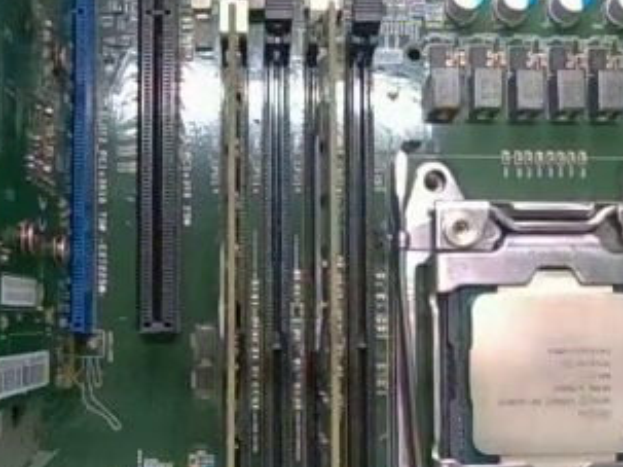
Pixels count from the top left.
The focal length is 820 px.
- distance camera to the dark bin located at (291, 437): not found
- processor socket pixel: (558, 365)
